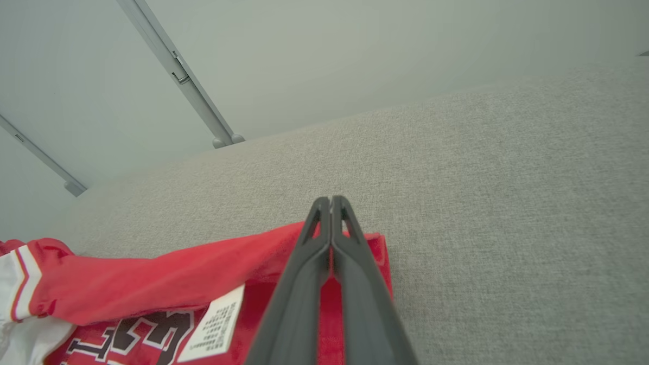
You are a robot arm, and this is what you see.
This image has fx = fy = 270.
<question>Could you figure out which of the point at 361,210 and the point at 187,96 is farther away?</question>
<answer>The point at 187,96</answer>
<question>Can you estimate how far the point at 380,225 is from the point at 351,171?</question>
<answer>About 7.5 cm</answer>
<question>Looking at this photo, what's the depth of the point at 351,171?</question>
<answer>About 25.8 cm</answer>
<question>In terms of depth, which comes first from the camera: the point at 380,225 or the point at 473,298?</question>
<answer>The point at 473,298</answer>
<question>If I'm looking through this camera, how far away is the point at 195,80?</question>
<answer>About 67.6 cm</answer>
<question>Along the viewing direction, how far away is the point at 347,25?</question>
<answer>About 50.6 cm</answer>
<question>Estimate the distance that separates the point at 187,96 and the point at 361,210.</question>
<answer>About 68.1 cm</answer>
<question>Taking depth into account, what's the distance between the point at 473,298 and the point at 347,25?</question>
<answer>About 51.5 cm</answer>
